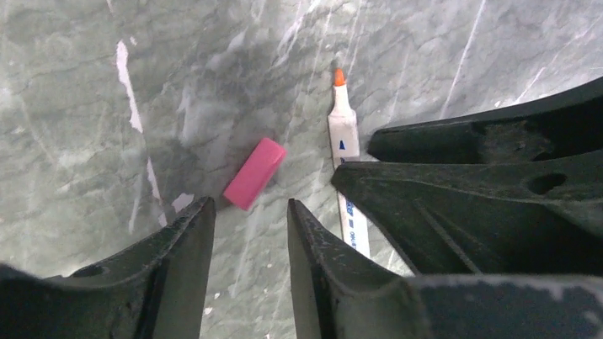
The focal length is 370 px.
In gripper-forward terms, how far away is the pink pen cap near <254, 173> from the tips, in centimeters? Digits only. 1.0
